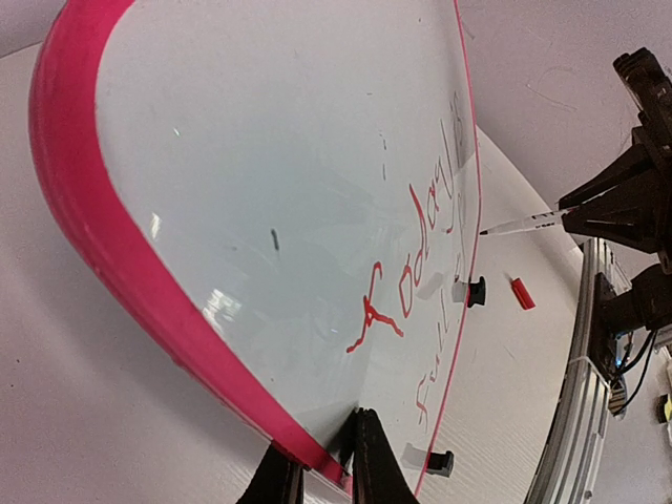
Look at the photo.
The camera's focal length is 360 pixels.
Give me the depth of the spot at pixel (19, 272).
Answer:
Roughly 18 centimeters from the viewpoint.
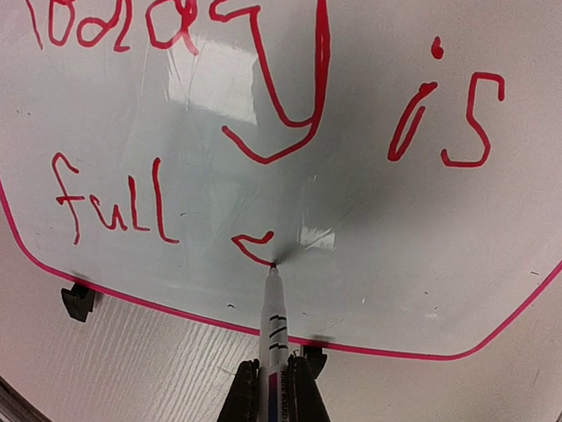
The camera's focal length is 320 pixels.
Give me the depth of the spot at pixel (311, 309).
Answer:
Roughly 18 centimeters from the viewpoint.
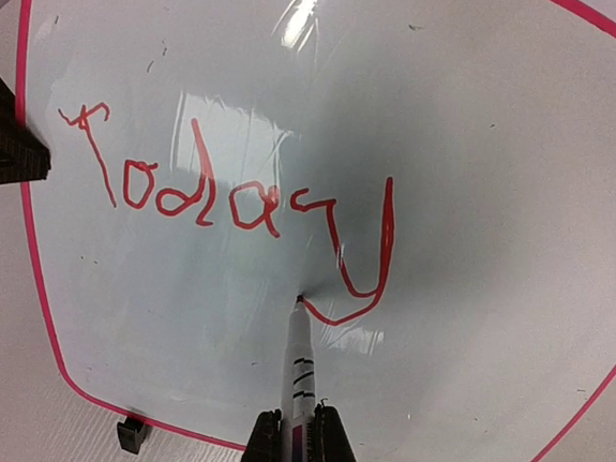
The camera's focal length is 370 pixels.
Give me the depth of the spot at pixel (227, 342).
Answer:
Roughly 18 centimeters from the viewpoint.
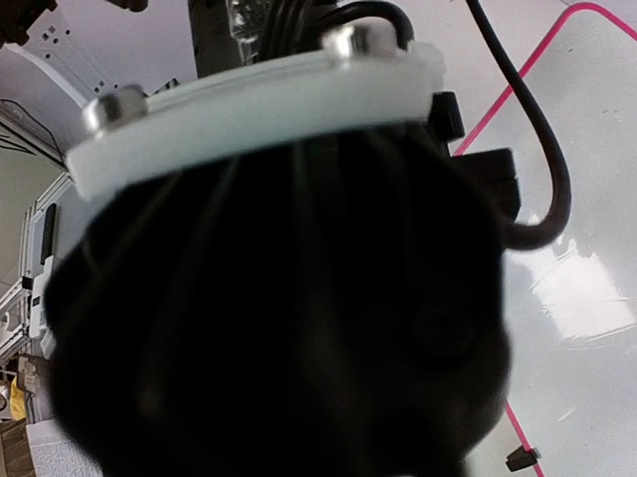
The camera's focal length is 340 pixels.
Give me the depth of the spot at pixel (84, 18).
Answer:
Roughly 43 centimeters from the viewpoint.
